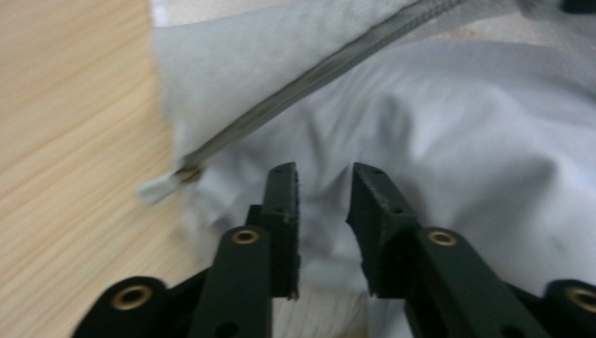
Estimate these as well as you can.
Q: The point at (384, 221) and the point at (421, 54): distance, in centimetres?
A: 18 centimetres
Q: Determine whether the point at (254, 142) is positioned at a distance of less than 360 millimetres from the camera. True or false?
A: true
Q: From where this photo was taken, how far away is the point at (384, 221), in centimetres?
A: 8 centimetres
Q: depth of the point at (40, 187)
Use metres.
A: 0.16 metres
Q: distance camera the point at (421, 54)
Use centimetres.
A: 21 centimetres
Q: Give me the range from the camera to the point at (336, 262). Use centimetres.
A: 14 centimetres
